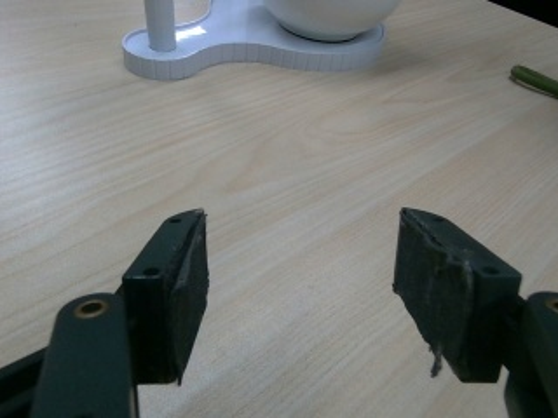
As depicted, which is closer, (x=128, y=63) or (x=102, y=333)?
(x=102, y=333)

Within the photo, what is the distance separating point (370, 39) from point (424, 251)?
0.987ft

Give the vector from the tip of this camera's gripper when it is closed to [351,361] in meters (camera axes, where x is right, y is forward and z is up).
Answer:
(0.021, 0.034, -0.052)

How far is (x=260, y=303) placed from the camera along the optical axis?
0.159 metres

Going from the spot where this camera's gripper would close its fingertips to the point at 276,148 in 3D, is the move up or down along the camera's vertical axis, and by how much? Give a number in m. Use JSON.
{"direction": "up", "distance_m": 0.045}

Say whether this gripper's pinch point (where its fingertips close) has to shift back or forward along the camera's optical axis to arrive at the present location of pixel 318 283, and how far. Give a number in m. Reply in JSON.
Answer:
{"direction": "forward", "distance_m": 0.057}

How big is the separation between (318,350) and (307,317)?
0.57 inches

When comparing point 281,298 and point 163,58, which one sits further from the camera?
point 163,58

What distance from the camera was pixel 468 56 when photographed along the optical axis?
1.248ft

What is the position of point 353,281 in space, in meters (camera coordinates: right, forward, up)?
(0.034, 0.174, -0.033)

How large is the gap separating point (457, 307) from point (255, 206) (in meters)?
0.134

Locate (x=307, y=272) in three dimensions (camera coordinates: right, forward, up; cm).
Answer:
(1.3, 17.4, -2.9)

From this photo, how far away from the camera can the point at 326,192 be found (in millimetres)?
213

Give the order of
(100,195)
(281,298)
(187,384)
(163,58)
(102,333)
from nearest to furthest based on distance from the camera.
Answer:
(102,333)
(187,384)
(281,298)
(100,195)
(163,58)

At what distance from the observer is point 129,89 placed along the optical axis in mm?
258

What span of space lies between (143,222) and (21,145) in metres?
0.091

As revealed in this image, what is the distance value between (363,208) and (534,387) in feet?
0.489

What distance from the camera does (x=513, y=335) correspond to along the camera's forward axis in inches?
2.69

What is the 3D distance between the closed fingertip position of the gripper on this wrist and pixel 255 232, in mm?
75

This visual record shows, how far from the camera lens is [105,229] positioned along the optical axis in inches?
6.87

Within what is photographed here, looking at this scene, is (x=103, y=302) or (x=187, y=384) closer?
(x=103, y=302)

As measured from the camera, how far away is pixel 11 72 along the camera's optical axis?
25.3cm

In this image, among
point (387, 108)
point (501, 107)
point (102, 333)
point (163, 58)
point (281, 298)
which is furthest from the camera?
point (501, 107)

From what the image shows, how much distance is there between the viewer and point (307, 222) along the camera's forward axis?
0.642 feet

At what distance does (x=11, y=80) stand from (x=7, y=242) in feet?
0.471

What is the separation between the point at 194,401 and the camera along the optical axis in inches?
5.10

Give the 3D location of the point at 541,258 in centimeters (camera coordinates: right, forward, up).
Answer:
(13.9, 20.1, -2.6)
